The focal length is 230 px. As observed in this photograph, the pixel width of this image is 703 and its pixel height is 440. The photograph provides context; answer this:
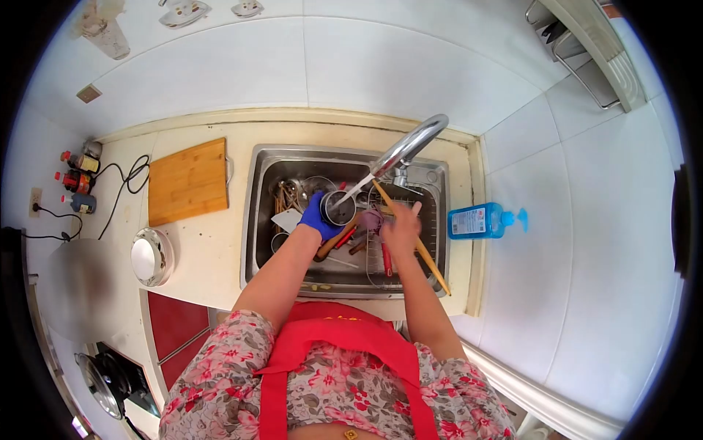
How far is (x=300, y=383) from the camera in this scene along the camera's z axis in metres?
0.183

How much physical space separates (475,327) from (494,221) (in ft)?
1.142

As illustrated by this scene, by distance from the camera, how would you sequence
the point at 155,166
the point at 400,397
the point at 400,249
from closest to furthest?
the point at 400,397 → the point at 400,249 → the point at 155,166

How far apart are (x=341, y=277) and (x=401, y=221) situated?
15.16 inches

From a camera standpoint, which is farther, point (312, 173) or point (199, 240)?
point (312, 173)

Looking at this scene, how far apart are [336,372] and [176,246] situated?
2.061ft

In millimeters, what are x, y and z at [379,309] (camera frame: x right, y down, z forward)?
(92, 237, 581)

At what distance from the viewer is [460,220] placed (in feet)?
1.919

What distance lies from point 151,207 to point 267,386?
0.728m

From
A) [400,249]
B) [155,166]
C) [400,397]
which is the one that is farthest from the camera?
[155,166]

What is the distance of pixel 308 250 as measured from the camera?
0.436 meters

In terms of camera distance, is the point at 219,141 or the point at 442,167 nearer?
the point at 219,141

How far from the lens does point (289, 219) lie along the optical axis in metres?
0.747

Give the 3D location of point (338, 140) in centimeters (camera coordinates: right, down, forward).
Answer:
(-2.0, -25.2, 66.8)

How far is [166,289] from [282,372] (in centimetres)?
59.0

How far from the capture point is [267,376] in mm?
182

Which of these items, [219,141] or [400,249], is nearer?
[400,249]

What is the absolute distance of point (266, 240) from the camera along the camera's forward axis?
719mm

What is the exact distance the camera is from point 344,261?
81.3 cm

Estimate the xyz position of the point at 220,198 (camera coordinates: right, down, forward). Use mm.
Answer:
(-364, -70, 584)

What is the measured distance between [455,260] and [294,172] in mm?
656

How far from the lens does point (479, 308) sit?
58.1 cm

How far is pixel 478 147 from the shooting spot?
2.129 ft
